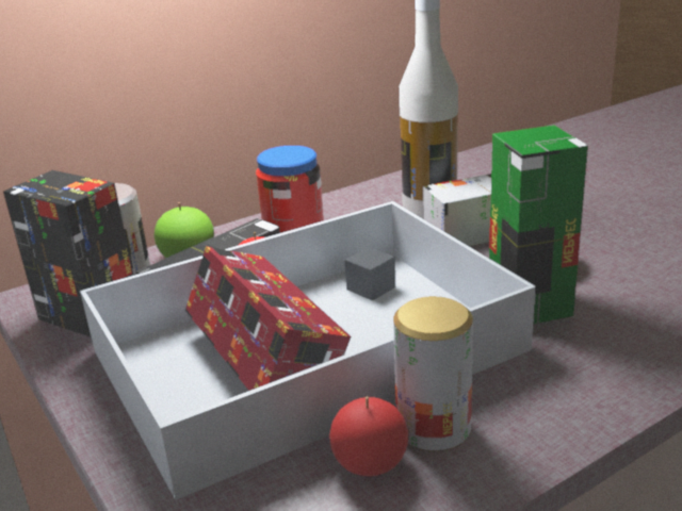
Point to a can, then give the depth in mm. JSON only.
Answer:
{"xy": [434, 371], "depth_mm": 647}

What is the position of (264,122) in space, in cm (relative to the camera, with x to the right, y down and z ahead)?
(-13.2, -22.9, 139.3)

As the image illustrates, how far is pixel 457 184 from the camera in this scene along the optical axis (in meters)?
1.040

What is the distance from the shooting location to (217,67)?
1.308m

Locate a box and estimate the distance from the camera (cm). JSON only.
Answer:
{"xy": [260, 318], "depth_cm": 73.3}

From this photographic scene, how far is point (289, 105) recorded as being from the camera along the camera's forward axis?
55.40 inches

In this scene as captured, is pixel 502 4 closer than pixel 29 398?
No

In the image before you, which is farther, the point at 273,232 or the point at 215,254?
the point at 273,232

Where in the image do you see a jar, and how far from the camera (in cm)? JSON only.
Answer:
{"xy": [290, 187], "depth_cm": 102.2}

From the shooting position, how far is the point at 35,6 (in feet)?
3.702

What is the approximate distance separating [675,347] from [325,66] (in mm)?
834

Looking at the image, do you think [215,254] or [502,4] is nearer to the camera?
[215,254]

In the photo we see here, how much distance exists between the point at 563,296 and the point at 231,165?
71.3cm

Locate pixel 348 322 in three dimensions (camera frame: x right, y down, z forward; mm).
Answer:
(9, 73, 881)

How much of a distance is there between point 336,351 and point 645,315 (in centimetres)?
36.0

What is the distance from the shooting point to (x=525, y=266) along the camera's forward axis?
822mm

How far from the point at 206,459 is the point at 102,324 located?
189 mm

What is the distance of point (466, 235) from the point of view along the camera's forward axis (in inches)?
40.24

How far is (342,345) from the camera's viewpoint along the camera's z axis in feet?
2.400

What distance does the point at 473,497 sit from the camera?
640mm
